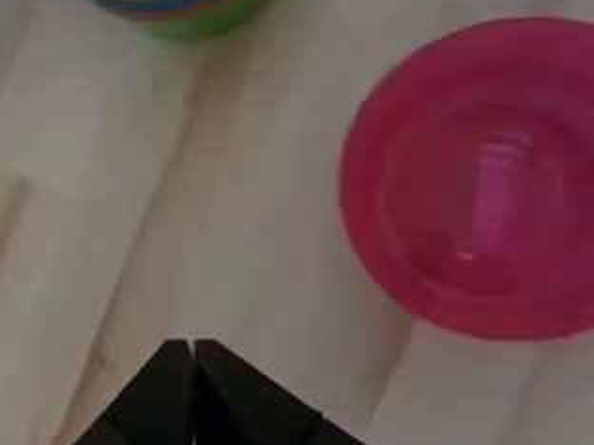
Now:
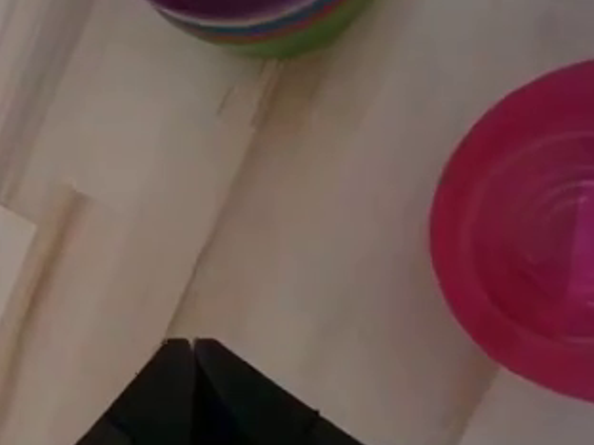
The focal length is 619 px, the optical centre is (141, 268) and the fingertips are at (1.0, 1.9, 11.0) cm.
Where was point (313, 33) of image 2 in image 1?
[230, 8]
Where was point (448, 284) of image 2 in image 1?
[359, 242]
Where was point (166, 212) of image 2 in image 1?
[106, 192]
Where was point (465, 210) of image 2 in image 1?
[378, 177]
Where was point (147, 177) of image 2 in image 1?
[88, 160]
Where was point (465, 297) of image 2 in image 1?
[377, 256]
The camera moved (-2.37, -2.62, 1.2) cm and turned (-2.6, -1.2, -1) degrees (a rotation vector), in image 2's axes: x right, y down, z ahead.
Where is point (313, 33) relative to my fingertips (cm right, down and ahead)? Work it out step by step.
Match in image 1: (230, 8)
Lens distortion: small
Corrected for the turn = (230, 8) rotated by (2.6, 1.2, 1) degrees = (250, -25)
Disparity in x = 250 - 313 = -63 px
Pixels from centre = 250 - 141 = 109 px
Depth = (focal length · move right - pixels from centre · move ahead) / disparity = (619 · (-2.37) - 109 · 1.2) / (-63) = (-1467.03 - 130.8) / (-63) = -1597.83 / (-63) = 25.4 cm
Right of the camera = (x - centre x) · depth / focal length = (313 - 141) · 25.4 / 619 = 7.1 cm
Down from the camera = (y - centre y) · depth / focal length = (33 - 268) · 25.4 / 619 = -9.6 cm
Offset = (right, down, depth) - fingertips = (7.1, -9.6, 25.4) - (1.0, 1.9, 11.0) = (6.1, -11.5, 14.4) cm
If I closed now, would that point be between the fingertips? no
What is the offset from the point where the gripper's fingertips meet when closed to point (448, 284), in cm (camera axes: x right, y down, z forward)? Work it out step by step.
Match in image 1: (359, 242)
Lens distortion: small
Corrected for the turn = (359, 242) rotated by (2.6, 1.2, 1) degrees = (375, 217)
Disparity in x = 375 - 448 = -73 px
Pixels from centre = 375 - 141 = 234 px
Depth = (focal length · move right - pixels from centre · move ahead) / disparity = (619 · (-2.37) - 234 · 1.2) / (-73) = (-1467.03 - 280.8) / (-73) = -1747.83 / (-73) = 23.9 cm
Right of the camera = (x - centre x) · depth / focal length = (448 - 141) · 23.9 / 619 = 11.9 cm
Down from the camera = (y - centre y) · depth / focal length = (284 - 268) · 23.9 / 619 = 0.6 cm
Offset = (right, down, depth) - fingertips = (11.9, 0.6, 23.9) - (1.0, 1.9, 11.0) = (10.9, -1.3, 12.9) cm
If I closed now, would that point be between the fingertips? no
